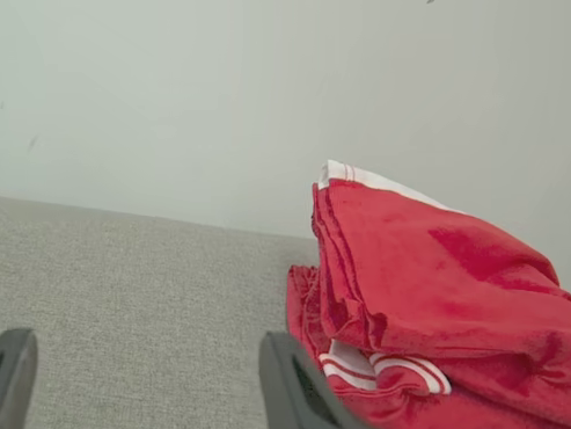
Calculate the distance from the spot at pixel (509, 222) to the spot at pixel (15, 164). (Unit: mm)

It comes to 570mm.

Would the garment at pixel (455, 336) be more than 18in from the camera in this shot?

no

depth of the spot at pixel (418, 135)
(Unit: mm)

I'd estimate 679mm.

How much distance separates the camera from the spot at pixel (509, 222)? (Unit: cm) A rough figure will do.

Its depth is about 74cm.

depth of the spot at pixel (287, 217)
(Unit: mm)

It's roughly 674mm from the lens.

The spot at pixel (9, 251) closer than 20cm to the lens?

no

